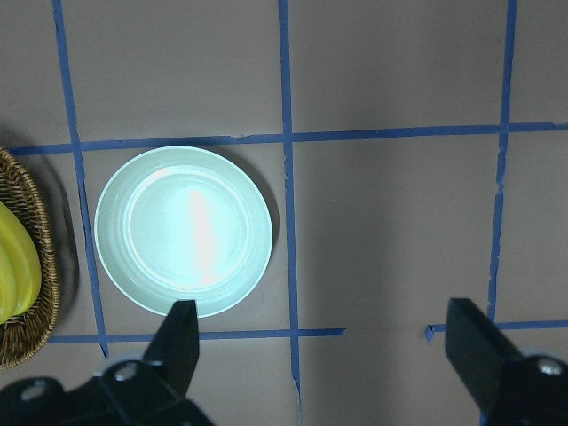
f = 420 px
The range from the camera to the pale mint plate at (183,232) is 48 cm.
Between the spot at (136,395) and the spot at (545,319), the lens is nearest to the spot at (136,395).
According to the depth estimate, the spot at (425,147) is 46 cm from the camera.
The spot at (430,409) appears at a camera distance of 53 cm.
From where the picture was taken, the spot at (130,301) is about 50 cm away.
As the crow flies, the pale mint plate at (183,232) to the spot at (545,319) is 45 cm.
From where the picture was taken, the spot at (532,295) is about 50 cm away.
